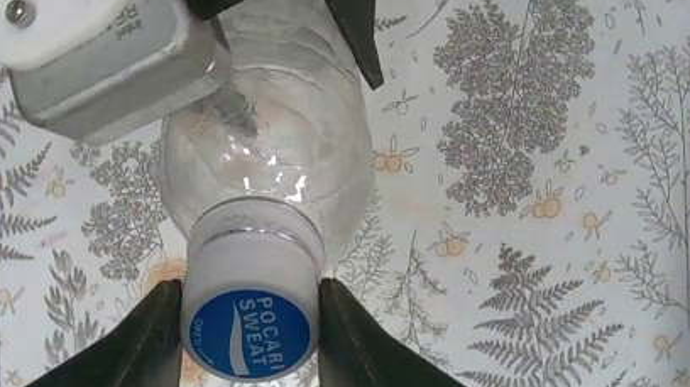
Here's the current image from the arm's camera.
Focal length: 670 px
| the white cap located at (251, 313) aperture needed | 3cm |
| distance camera to the white cap located at (251, 313) | 13cm |
| the white cap located at (251, 313) size along longest axis | 4cm |
